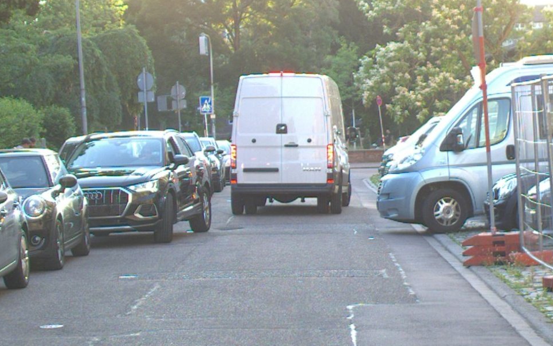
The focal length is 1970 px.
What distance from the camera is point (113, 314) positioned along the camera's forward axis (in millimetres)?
17153

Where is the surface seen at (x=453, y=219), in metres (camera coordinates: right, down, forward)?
(2.59, 0.68, 28.86)

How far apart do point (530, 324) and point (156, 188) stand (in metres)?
11.8

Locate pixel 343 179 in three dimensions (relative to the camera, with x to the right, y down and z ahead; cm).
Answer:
(121, 12, 3560)

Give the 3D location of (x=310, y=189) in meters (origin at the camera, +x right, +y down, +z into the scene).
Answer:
(0.62, 0.29, 35.68)

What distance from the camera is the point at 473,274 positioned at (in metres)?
21.5

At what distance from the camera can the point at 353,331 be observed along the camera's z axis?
15612mm

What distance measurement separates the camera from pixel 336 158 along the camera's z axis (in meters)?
35.7

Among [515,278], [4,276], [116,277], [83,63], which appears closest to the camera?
[4,276]

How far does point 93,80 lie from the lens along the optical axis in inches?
2814

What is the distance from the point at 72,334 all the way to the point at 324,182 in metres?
20.1

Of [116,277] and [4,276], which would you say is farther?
[116,277]

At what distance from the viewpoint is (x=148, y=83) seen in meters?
73.3

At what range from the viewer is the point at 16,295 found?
1991 centimetres

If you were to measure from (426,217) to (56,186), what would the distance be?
7.08 meters

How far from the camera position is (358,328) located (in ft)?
52.3

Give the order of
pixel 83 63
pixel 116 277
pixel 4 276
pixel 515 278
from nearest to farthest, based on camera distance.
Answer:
pixel 4 276 < pixel 515 278 < pixel 116 277 < pixel 83 63

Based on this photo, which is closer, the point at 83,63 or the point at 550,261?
the point at 550,261

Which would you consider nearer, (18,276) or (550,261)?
(18,276)

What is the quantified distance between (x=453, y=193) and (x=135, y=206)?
499cm

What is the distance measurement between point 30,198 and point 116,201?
22.7 feet

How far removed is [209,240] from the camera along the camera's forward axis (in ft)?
94.3

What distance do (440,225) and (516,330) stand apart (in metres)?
13.5
